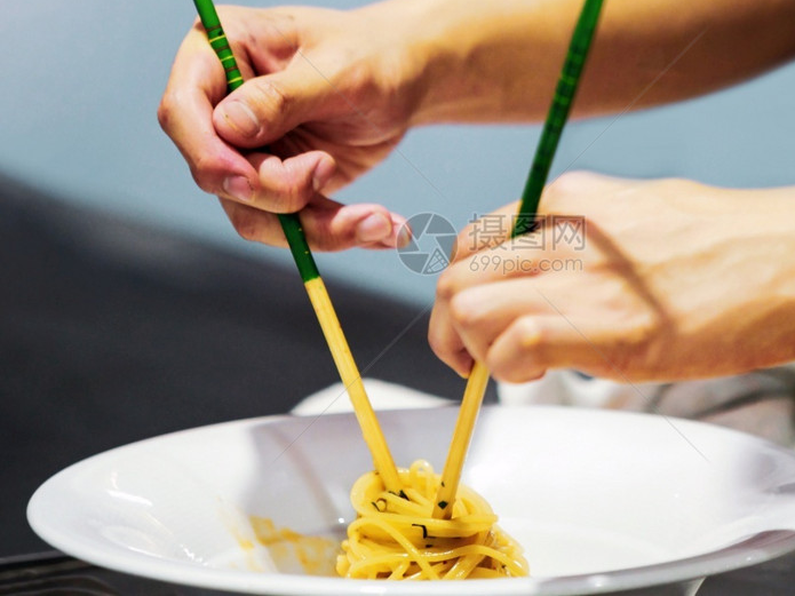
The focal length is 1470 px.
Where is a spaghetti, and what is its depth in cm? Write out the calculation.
Location: (423, 535)
Endpoints: (352, 522), (522, 549)
Size in the image = √((522 − 352)² + (549 − 522)²) = 172 px
True size ≈ 6.5 cm
Depth = focal length × true size ÷ size in the image = 1470 × 6.5 ÷ 172 = 55.6 cm
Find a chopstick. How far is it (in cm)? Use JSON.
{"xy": [519, 229], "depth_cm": 50.8}
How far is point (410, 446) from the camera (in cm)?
61.4
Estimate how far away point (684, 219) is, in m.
0.53
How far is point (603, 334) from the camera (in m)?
0.50
